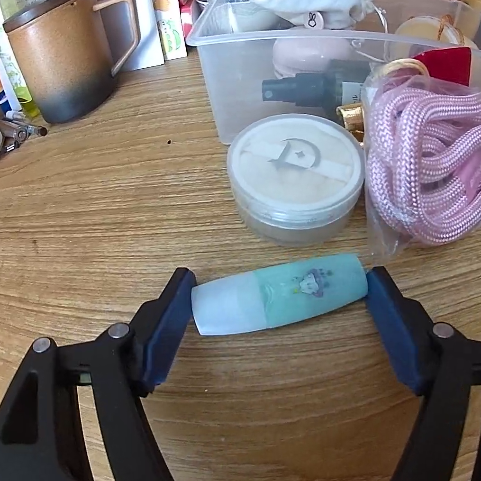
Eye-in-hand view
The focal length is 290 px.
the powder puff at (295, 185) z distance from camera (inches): 5
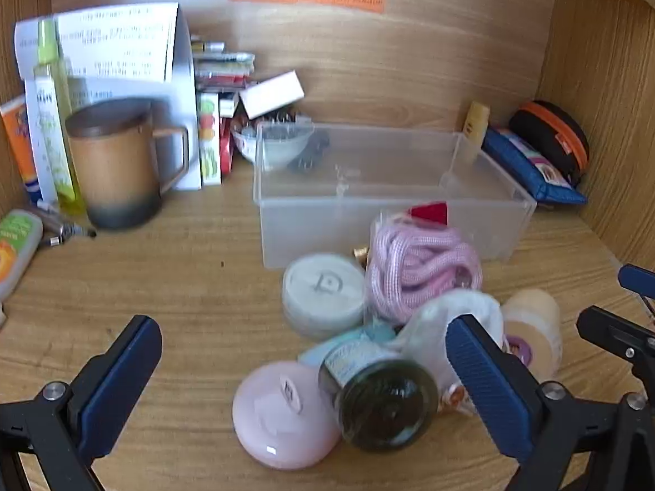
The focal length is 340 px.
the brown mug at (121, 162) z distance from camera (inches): 11
